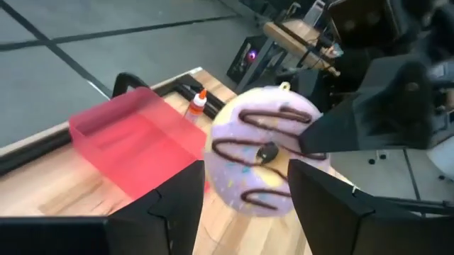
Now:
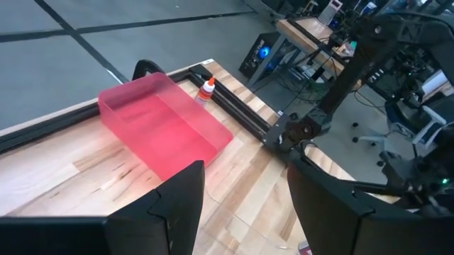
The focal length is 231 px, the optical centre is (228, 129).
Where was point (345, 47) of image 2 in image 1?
[332, 48]
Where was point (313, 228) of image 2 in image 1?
on the gripper
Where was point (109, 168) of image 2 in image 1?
[86, 208]
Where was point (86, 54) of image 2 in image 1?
[65, 65]
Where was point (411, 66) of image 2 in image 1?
hidden
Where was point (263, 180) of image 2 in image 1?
hidden
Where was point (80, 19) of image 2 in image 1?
[56, 29]
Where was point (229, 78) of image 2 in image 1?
[220, 87]
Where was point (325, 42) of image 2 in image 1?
[314, 44]
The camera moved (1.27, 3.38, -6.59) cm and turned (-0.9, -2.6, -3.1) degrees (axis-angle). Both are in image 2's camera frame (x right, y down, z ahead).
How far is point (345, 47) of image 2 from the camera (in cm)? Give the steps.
Match in image 1: (332, 48)
Lens distortion: small
Corrected for the turn = (332, 48) rotated by (0.9, 2.6, 3.1) degrees = (350, 48)
Shift in x = 350 - 345 = 5 px, too small to triangulate
Depth ~ 165.6 cm
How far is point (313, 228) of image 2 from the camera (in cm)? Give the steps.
Match in image 1: it moves with the camera, so can't triangulate
Depth ~ 8.2 cm
